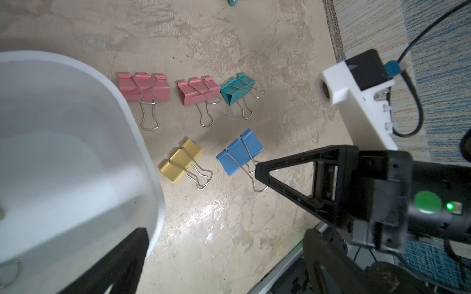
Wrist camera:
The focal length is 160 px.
Is the yellow clip at [181, 160] positioned less than 60 mm from the arm's fingertips?

no

Which side of the fingers is the teal clip at [237, 91] on, and how far over in mm? Positive means right.

+13

You're trying to reach the blue binder clip at [239, 152]. Move left or right?

right

Is the blue binder clip at [239, 152] still farther away than 60 mm along the line the tool tip is pointing?

yes

Relative to the claw's center line in the wrist camera, how far up or down is the teal clip at [237, 91] in mm? Count up as positive.

+44

